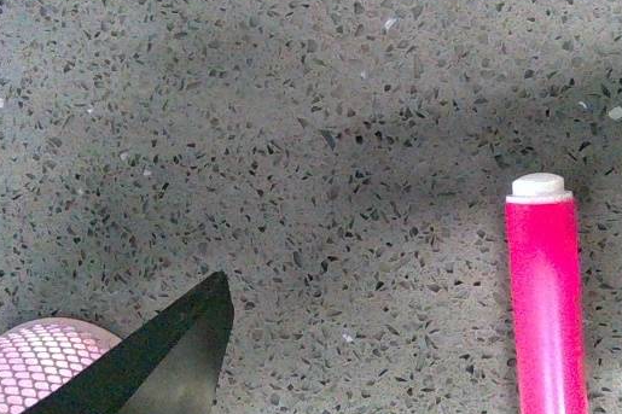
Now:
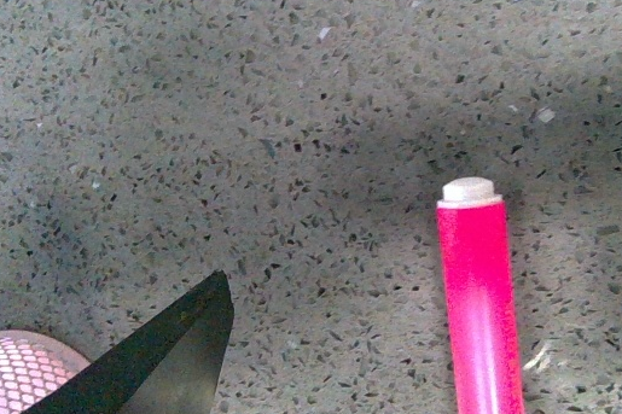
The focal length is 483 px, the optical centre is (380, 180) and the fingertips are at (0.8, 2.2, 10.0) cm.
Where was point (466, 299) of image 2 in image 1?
[534, 296]
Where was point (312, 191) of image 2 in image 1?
[373, 183]
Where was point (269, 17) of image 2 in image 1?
[333, 6]
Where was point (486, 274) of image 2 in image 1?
[555, 271]
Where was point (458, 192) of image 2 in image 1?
[528, 187]
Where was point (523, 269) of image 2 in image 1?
[588, 266]
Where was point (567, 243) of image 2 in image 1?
out of view
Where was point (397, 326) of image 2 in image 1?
[457, 321]
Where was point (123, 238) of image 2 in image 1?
[175, 227]
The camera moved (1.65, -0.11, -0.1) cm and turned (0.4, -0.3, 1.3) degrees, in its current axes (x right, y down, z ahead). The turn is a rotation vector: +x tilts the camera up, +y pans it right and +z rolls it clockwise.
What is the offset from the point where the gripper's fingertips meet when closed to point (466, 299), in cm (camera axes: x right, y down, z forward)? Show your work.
In image 1: (534, 296)
Lens distortion: small
Without the rotation = (534, 296) rotated by (-0.4, 0.3, -1.3) degrees = (540, 296)
Shift in x = 540 - 466 = 74 px
Pixels from centre = 540 - 380 = 160 px
Depth = (focal length * move right - pixels from centre * move ahead) / shift = (483 * 1.65 - 160 * (-0.1)) / 74 = (796.95 - (-16)) / 74 = 812.95 / 74 = 11.0 cm
Right of the camera = (x - centre x) * depth / focal length = (466 - 380) * 11.0 / 483 = 2.0 cm
Down from the camera = (y - centre y) * depth / focal length = (299 - 180) * 11.0 / 483 = 2.7 cm
From the fingertips = (right, down, depth) - fingertips = (2.0, 2.7, 11.0) - (0.8, 2.2, 10.0) = (1.2, 0.5, 1.0) cm
Between the fingers? maybe
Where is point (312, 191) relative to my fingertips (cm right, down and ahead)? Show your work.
In image 1: (373, 183)
Lens distortion: small
Without the rotation = (373, 183) rotated by (-0.4, 0.3, -1.3) degrees = (376, 187)
Shift in x = 376 - 312 = 64 px
Pixels from centre = 376 - 380 = -4 px
Depth = (focal length * move right - pixels from centre * move ahead) / shift = (483 * 1.65 - (-4) * (-0.1)) / 64 = (796.95 - 0.4) / 64 = 796.55 / 64 = 12.4 cm
Right of the camera = (x - centre x) * depth / focal length = (312 - 380) * 12.4 / 483 = -1.7 cm
Down from the camera = (y - centre y) * depth / focal length = (191 - 180) * 12.4 / 483 = 0.3 cm
From the fingertips = (right, down, depth) - fingertips = (-1.7, 0.3, 12.4) - (0.8, 2.2, 10.0) = (-2.5, -1.9, 2.4) cm
Between the fingers? no
